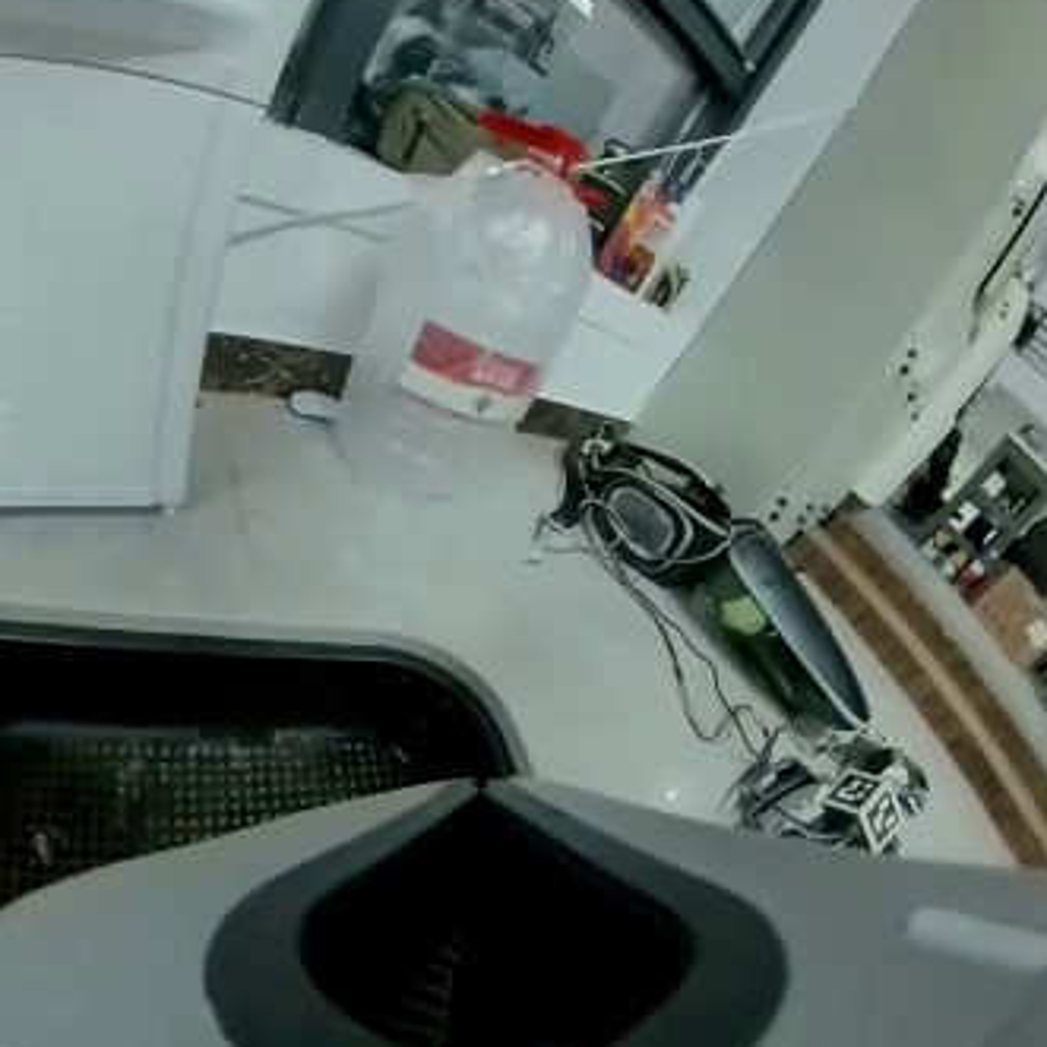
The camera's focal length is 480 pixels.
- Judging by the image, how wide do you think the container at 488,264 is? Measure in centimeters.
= 24
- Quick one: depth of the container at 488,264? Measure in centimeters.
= 49
